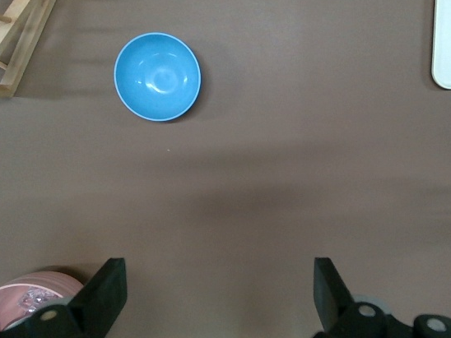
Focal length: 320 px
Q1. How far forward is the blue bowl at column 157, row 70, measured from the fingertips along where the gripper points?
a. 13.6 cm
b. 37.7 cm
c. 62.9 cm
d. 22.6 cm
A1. b. 37.7 cm

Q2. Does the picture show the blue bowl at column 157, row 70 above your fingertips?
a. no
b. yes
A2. b. yes

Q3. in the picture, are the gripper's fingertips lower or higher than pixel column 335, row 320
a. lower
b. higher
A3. b. higher

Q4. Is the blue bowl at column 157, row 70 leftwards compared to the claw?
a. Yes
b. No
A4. a. Yes

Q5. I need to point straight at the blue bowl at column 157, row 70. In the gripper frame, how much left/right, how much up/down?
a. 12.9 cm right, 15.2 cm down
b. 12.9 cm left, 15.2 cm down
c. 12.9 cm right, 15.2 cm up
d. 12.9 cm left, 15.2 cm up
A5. d. 12.9 cm left, 15.2 cm up

